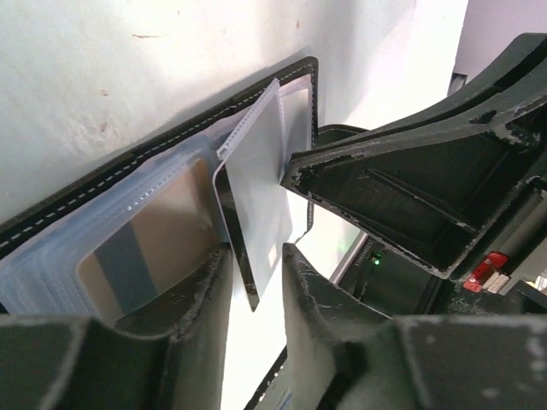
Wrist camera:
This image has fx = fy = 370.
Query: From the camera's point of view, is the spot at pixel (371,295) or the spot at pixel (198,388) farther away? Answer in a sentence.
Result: Of the spot at pixel (198,388) and the spot at pixel (371,295), the one farther from the camera is the spot at pixel (371,295).
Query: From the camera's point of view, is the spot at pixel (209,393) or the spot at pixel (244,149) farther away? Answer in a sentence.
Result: Of the spot at pixel (244,149) and the spot at pixel (209,393), the one farther from the camera is the spot at pixel (244,149).
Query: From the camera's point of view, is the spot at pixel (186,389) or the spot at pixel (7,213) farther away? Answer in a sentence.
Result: Of the spot at pixel (7,213) and the spot at pixel (186,389), the one farther from the camera is the spot at pixel (7,213).
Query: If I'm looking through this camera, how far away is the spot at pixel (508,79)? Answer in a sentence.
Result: In this image, the depth of the spot at pixel (508,79) is roughly 15.6 cm.
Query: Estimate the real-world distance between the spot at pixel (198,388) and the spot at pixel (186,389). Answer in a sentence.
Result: The 3D distance between the spot at pixel (198,388) and the spot at pixel (186,389) comes to 1.1 cm.
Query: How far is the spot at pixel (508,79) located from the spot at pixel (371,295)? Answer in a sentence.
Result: A string stretched from the spot at pixel (508,79) to the spot at pixel (371,295) would measure 24.5 cm.
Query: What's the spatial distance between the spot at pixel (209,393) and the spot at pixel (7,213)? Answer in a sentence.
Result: The spot at pixel (7,213) lies at a distance from the spot at pixel (209,393) of about 6.4 cm.
